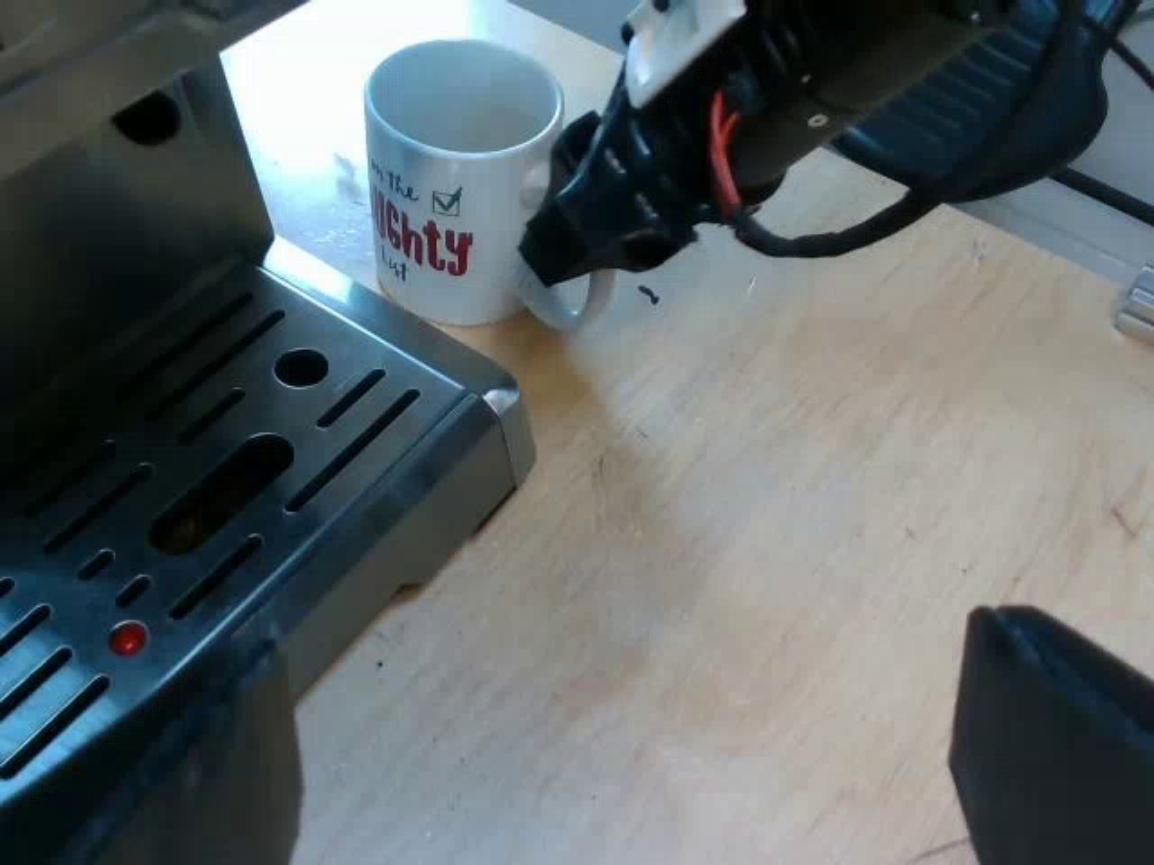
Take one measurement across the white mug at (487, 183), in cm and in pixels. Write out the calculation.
True size ~ 11.8 cm
Edges: (477, 41), (497, 319)
Size in the image = sqrt((497 - 477)**2 + (319 - 41)**2) = 279 px
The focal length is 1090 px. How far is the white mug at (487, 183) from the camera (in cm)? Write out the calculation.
Distance from the camera = focal length * true size / size in the image = 1090 * 11.8 / 279 = 46.1 cm
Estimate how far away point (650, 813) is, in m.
0.36
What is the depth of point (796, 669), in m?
0.41
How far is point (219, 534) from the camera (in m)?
0.35
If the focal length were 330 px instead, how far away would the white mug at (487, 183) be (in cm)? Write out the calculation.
Distance from the camera = focal length * true size / size in the image = 330 * 11.8 / 279 = 14.0 cm
